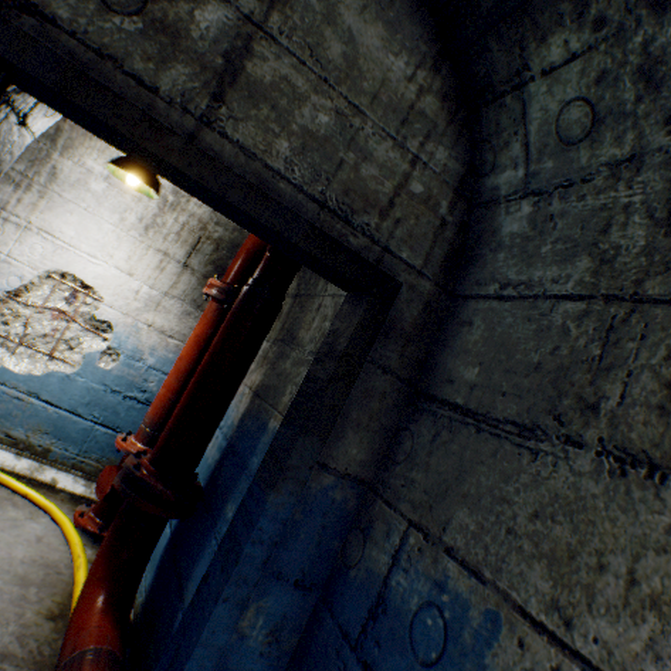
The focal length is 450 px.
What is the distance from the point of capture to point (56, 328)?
13.0ft

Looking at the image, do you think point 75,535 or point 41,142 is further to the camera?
point 41,142

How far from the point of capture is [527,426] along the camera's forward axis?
1.08m

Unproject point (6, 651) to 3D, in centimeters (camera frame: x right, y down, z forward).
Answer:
(-159, 152, 226)

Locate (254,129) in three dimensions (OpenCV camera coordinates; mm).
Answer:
(-224, -571, 1216)

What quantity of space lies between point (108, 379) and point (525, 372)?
3.97 metres

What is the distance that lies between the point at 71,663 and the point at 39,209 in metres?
3.42

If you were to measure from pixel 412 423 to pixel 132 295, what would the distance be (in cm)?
354

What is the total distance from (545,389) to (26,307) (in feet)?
13.8

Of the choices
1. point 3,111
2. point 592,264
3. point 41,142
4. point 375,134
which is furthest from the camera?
point 41,142

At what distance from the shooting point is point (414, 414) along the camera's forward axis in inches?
56.4

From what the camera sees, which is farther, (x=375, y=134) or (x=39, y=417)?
(x=39, y=417)

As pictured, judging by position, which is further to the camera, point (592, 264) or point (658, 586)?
point (592, 264)

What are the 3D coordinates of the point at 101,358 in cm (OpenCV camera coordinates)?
(-214, 20, 412)

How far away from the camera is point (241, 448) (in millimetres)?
2536

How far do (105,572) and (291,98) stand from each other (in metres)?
2.47

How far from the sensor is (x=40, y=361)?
392cm

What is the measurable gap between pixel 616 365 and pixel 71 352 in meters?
4.24

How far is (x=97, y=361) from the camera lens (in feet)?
13.5

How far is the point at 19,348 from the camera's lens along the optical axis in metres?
3.85

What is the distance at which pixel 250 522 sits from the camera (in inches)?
51.9

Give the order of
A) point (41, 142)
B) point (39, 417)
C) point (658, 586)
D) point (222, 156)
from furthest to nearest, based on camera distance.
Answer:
point (39, 417), point (41, 142), point (222, 156), point (658, 586)

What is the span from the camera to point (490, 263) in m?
1.41
